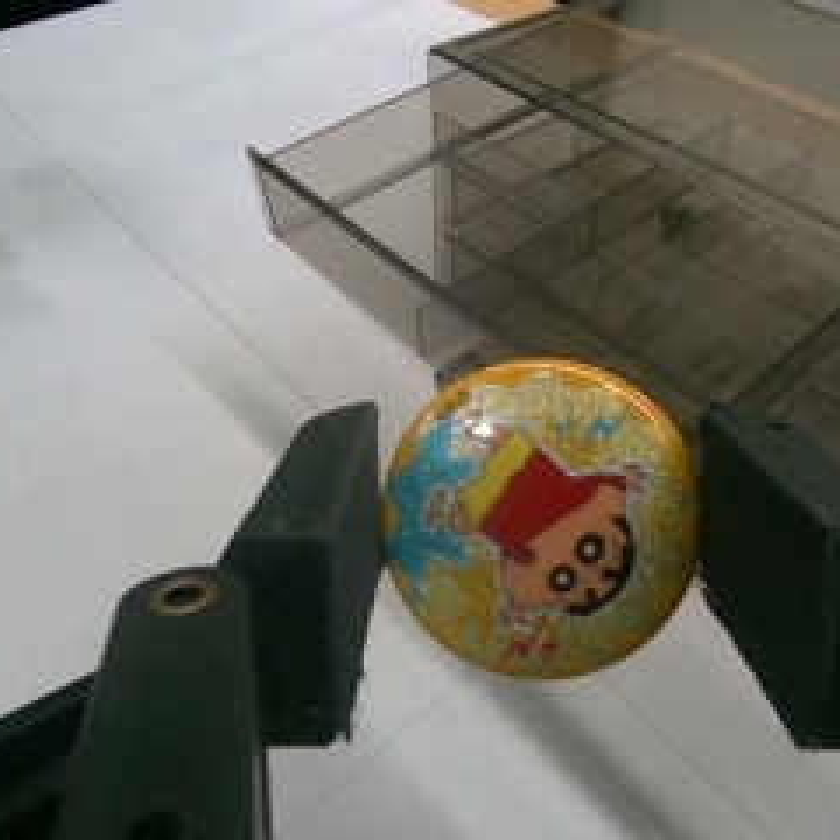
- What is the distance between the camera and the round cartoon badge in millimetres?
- 86 mm
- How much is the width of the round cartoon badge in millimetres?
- 36 mm
